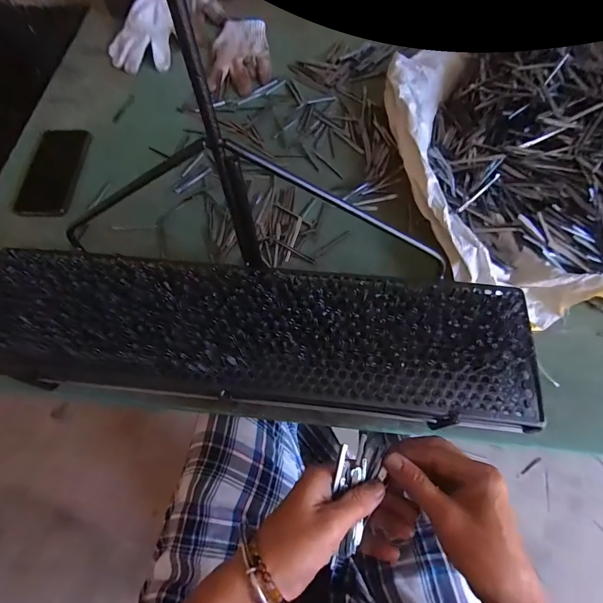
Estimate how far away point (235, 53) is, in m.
0.642
